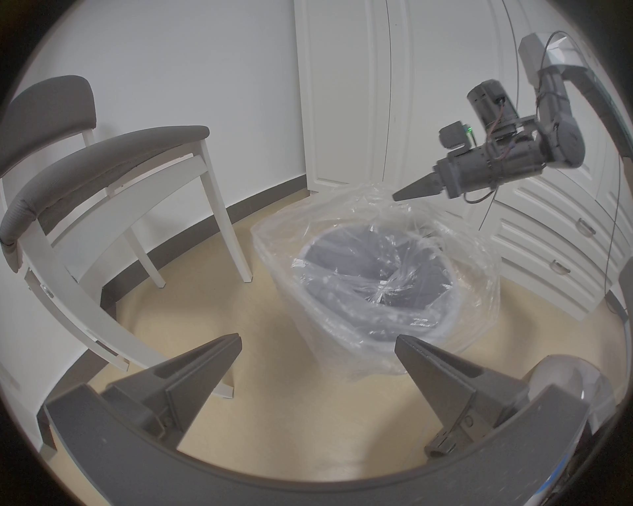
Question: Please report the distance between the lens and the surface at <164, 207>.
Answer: ~52.5 centimeters

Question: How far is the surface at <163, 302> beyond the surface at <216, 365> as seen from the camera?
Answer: ~38.6 centimeters

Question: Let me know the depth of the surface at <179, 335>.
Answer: ~36.9 centimeters

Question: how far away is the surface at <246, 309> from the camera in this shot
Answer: ~44.5 centimeters

